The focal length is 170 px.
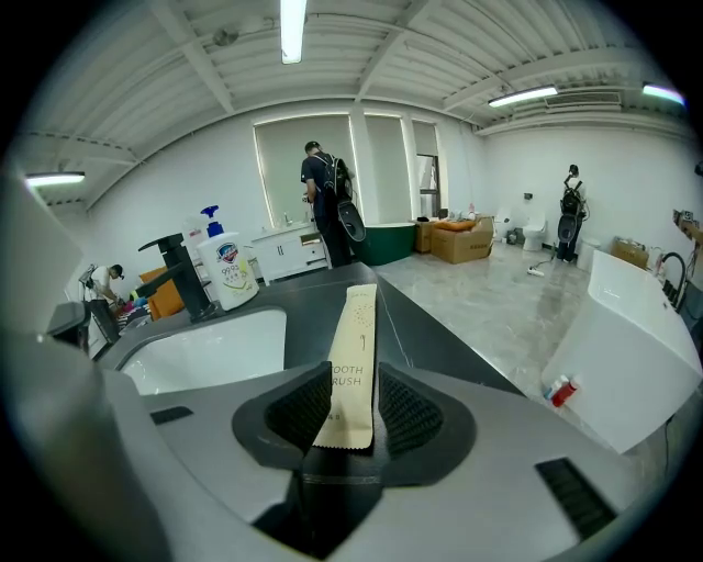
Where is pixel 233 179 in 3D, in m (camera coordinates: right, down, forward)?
(-1.882, -1.619, 2.016)

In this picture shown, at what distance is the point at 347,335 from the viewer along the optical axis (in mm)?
193

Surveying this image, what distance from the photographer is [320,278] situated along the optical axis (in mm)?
382

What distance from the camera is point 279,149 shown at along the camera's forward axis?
83.21 inches

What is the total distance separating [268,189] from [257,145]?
2.523 feet

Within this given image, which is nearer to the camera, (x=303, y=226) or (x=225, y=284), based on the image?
(x=225, y=284)

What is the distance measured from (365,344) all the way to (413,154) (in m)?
3.75

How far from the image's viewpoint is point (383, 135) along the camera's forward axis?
2469 millimetres

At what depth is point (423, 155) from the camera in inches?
113.33

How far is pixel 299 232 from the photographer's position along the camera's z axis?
2.23 metres

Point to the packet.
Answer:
(353, 352)

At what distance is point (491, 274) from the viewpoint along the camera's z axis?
69.72 inches

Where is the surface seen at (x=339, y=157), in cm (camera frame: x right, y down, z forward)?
(-23.4, -214.8, 244.7)

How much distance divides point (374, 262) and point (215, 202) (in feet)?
8.95

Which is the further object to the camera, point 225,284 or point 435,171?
point 435,171

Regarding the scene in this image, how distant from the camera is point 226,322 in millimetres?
269

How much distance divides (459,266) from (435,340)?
7.952 feet

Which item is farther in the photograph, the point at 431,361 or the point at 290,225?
the point at 290,225
